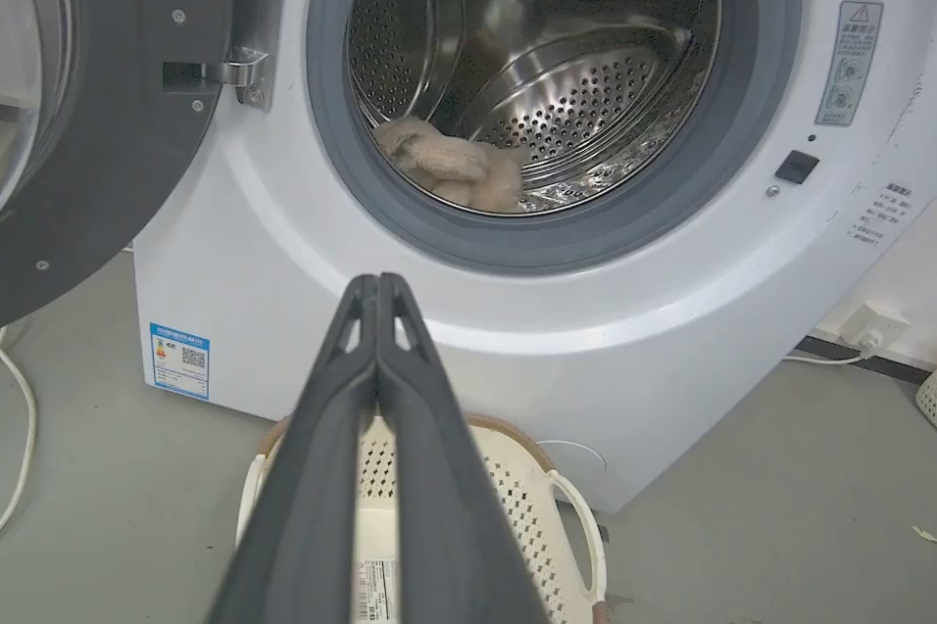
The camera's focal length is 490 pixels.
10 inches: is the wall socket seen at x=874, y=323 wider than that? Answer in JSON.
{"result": false}
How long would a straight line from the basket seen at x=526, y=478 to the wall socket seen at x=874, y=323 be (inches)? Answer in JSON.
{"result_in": 43.9}
